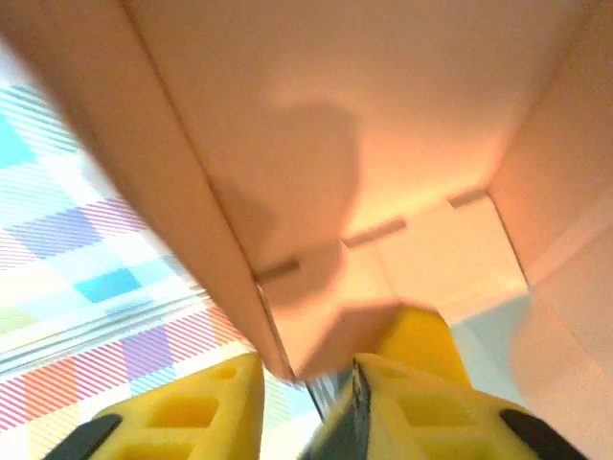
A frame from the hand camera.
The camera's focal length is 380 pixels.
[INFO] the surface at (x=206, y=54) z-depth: 71 millimetres
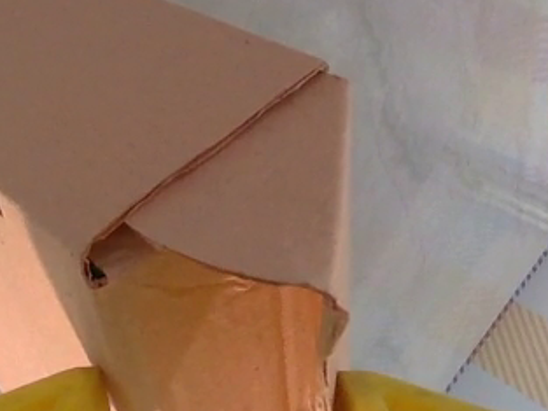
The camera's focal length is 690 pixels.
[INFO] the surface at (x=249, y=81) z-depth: 90 millimetres
